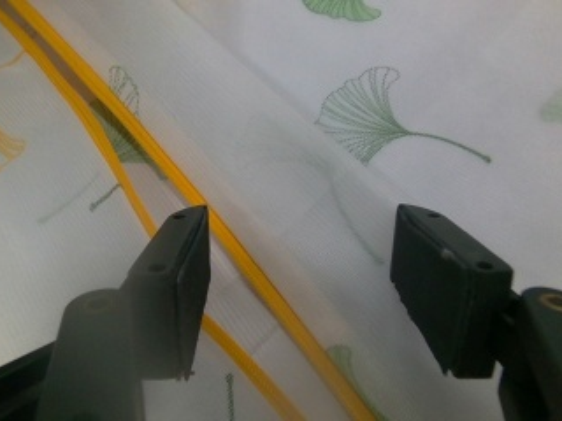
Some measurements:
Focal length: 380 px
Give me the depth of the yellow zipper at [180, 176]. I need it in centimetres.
13.5 cm
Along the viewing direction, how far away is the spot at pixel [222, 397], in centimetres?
10.3 cm
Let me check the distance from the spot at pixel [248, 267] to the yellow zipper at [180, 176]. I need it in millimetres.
43 mm
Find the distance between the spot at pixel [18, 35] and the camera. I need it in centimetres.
16.5 cm
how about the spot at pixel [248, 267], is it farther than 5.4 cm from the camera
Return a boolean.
True
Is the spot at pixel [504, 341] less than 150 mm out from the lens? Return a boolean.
True
